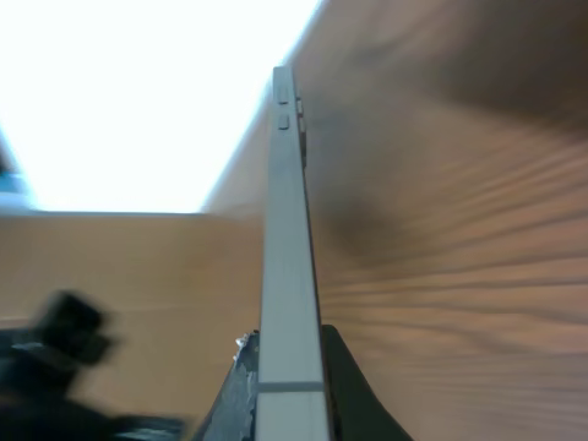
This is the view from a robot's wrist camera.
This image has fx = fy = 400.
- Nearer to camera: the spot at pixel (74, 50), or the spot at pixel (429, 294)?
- The spot at pixel (429, 294).
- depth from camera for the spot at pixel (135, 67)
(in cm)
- 46.7 cm.
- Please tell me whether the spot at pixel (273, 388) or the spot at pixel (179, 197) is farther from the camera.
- The spot at pixel (179, 197).
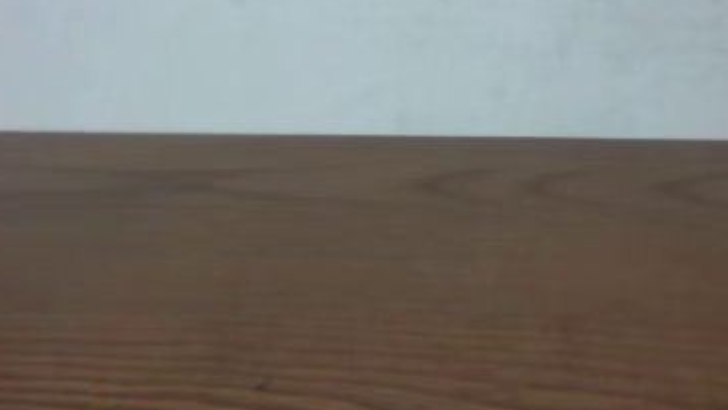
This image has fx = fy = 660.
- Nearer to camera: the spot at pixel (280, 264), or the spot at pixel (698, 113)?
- The spot at pixel (280, 264).
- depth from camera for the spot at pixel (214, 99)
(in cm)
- 63.2 cm.
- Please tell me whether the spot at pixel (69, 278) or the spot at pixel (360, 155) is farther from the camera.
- The spot at pixel (360, 155).
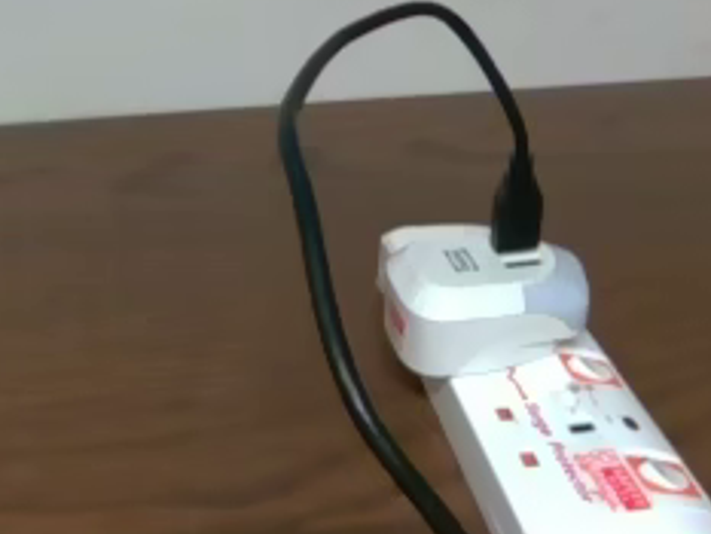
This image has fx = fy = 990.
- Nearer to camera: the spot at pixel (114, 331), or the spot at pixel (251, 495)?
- The spot at pixel (251, 495).
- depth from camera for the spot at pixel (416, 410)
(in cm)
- 38.3 cm.
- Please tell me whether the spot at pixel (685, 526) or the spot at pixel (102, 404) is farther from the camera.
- The spot at pixel (102, 404).
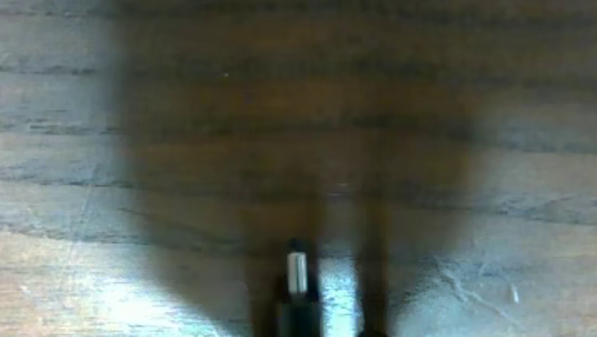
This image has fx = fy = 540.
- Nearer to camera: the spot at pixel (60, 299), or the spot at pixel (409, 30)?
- The spot at pixel (409, 30).
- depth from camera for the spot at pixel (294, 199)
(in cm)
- 8.1 cm.
